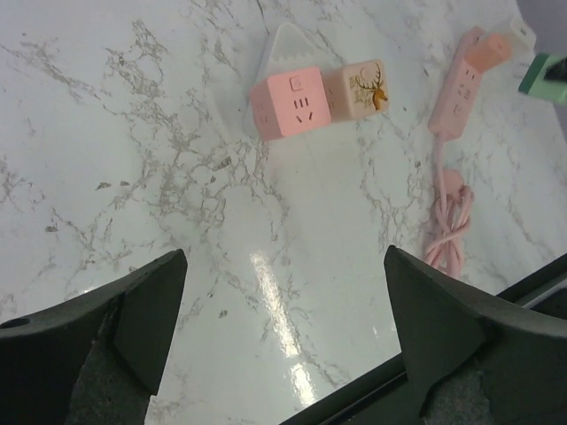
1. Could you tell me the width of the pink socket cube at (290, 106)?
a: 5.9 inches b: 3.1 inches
b
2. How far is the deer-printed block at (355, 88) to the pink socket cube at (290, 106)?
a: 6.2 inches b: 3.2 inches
b
